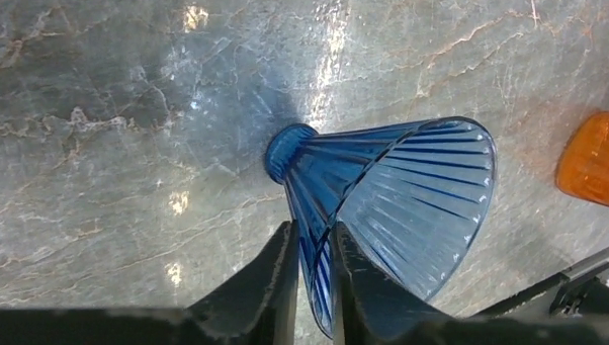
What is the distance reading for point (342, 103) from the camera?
21.9 centimetres

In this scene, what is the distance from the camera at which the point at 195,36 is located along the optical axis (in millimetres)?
164

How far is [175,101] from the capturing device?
17.0 cm

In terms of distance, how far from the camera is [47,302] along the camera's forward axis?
0.581ft

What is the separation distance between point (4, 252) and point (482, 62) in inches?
10.43

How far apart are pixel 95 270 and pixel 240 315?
0.134 metres

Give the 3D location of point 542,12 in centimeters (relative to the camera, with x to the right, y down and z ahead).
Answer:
(15.8, -10.6, 28.4)

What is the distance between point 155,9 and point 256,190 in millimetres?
94

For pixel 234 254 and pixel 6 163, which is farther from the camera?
pixel 234 254

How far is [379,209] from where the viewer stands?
185 mm

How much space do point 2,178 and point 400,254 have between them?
14.9 cm

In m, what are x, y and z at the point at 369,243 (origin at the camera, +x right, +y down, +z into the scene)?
(0.028, 0.030, 0.184)

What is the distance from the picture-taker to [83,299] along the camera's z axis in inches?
7.33

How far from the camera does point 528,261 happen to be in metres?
0.490

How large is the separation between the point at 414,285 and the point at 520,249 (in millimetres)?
335

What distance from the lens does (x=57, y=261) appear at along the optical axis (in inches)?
6.76

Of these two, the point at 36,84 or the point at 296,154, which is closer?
the point at 36,84

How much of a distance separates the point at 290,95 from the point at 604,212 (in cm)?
57.8

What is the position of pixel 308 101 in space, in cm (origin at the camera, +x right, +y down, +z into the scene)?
(0.2, -3.3, 20.7)

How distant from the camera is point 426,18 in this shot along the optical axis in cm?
22.6

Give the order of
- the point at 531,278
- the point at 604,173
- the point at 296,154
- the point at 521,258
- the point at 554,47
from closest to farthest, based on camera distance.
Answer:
the point at 296,154 → the point at 554,47 → the point at 604,173 → the point at 521,258 → the point at 531,278

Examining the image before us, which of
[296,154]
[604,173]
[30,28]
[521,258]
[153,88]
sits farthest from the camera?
[521,258]

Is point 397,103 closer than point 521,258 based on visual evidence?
Yes
